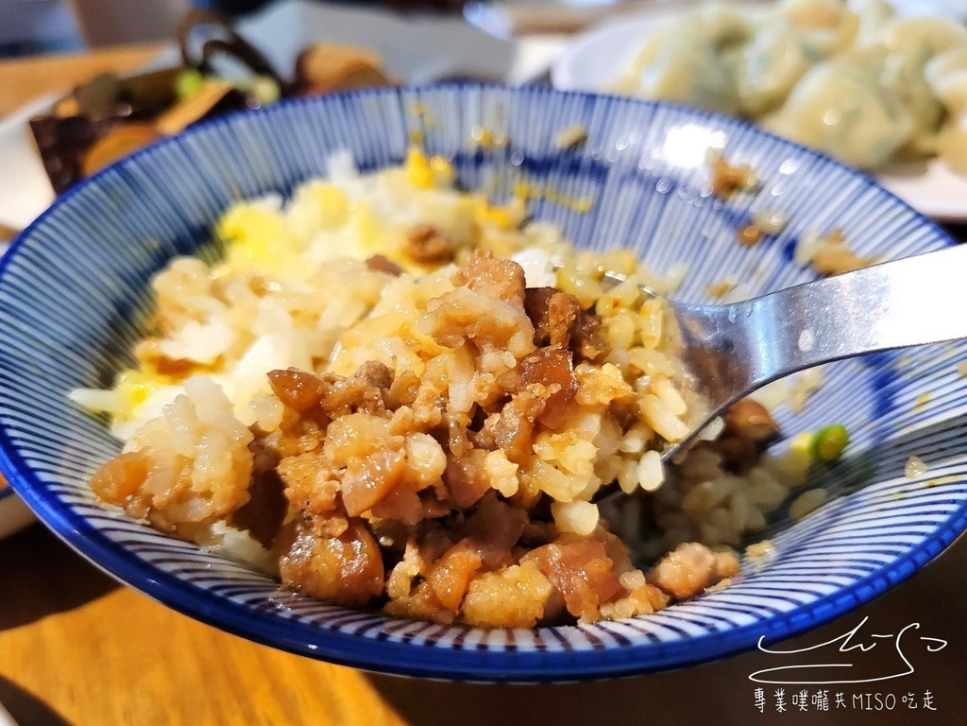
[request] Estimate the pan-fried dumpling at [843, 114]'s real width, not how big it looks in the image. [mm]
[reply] Something like 40 mm.
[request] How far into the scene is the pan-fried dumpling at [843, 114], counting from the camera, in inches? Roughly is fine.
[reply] The camera is 12 in from the pan-fried dumpling at [843, 114].
